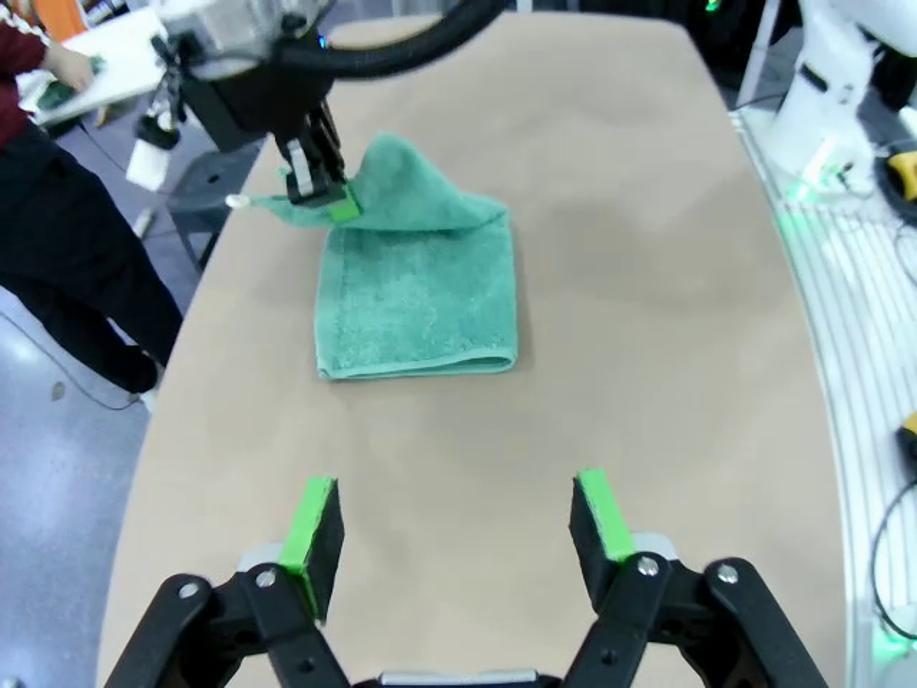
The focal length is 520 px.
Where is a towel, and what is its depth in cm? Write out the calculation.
Location: (417, 294)
Edge pixels: (316, 308), (508, 223)
Size in pixels = sqrt((508 - 316)^2 + (308 - 223)^2) = 210 px
True size: about 19.2 cm
Distance from the camera = focal length * true size / size in pixels = 520 * 19.2 / 210 = 47.5 cm
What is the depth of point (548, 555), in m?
0.340
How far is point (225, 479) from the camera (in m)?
0.387
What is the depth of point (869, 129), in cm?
75.8
